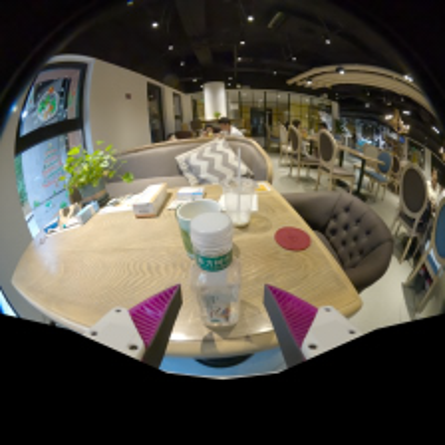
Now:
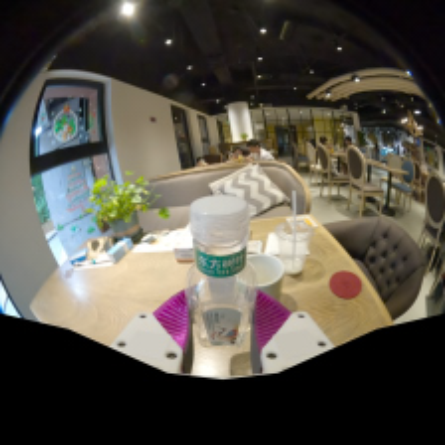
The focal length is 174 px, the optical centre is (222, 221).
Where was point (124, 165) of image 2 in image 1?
[96, 141]
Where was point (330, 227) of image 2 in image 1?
[288, 197]
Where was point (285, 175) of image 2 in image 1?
[250, 150]
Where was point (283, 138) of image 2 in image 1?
[257, 119]
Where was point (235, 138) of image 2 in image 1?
[208, 116]
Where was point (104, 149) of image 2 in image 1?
[79, 126]
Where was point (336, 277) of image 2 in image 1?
[283, 231]
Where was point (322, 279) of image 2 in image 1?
[268, 231]
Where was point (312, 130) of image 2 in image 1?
[288, 113]
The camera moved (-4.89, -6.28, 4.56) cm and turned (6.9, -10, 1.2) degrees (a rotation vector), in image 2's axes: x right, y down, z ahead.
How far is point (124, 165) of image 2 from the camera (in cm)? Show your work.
Same point in image 1: (96, 141)
Lens distortion: too large to triangulate
Depth ≈ 181.6 cm
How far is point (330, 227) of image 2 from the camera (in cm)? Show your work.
Same point in image 1: (288, 197)
Lens distortion: too large to triangulate
Depth ≈ 72.0 cm
